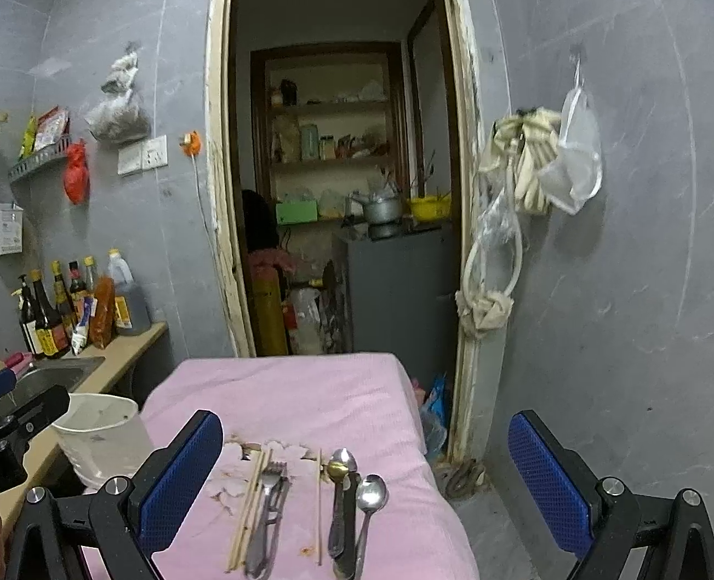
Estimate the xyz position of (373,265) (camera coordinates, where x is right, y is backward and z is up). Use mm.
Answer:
(65, -1286, 94)

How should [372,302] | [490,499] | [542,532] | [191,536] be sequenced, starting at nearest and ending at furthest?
[191,536], [542,532], [490,499], [372,302]

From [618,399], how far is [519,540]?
670 millimetres

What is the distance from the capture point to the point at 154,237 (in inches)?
32.68

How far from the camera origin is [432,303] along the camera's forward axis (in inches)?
54.36

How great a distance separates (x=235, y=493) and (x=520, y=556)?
3.179 feet

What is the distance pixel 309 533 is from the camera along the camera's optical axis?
28.1 cm

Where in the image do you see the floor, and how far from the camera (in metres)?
(502, 549), 0.761 metres

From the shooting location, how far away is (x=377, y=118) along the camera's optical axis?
6.681 feet

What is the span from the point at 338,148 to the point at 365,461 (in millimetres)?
2005

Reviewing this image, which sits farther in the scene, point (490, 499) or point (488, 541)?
point (490, 499)

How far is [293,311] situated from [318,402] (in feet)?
4.389

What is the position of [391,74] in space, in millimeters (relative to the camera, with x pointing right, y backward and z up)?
(209, -1817, 1373)

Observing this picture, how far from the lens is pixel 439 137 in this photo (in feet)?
4.980

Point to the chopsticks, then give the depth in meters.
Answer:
(249, 505), 0.314 meters

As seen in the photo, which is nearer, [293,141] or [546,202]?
[546,202]

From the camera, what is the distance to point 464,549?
266 mm

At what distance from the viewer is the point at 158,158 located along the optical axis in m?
0.764

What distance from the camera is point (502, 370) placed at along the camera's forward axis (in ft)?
3.360
